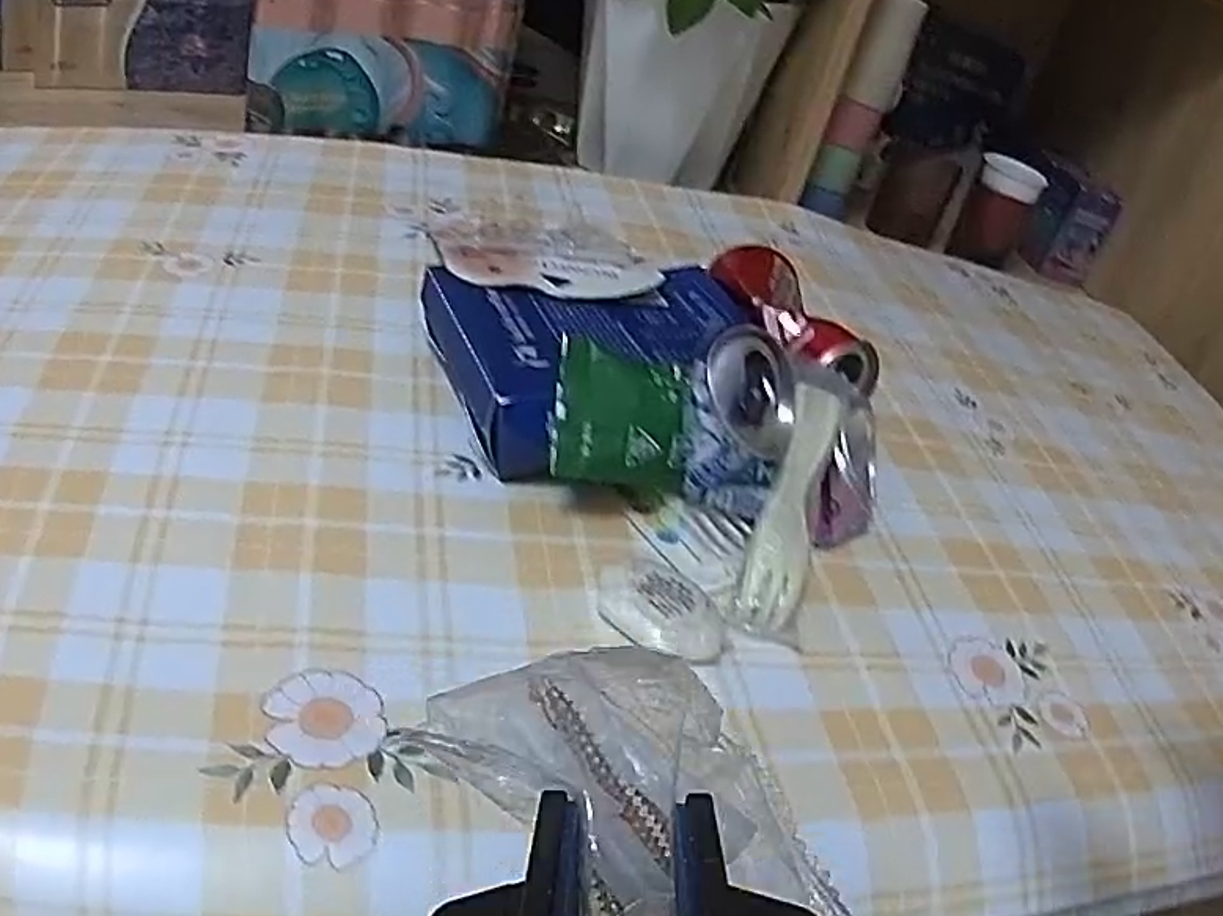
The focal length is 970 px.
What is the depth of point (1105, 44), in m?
0.873
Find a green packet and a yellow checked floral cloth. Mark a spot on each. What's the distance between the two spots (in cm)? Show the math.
Green packet: pixel (621, 415), depth ≈ 36.5 cm
Yellow checked floral cloth: pixel (0, 571), depth ≈ 28.9 cm
Gap in the image plane ≈ 22.5 cm
Depth gap = 36.5 - 28.9 = 7.6 cm
Straight-line distance = √(gap in the image plane² + depth gap²) = √(22.5² + 7.6²) = 23.7 cm
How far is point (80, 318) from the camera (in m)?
0.405
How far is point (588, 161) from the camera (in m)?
0.759
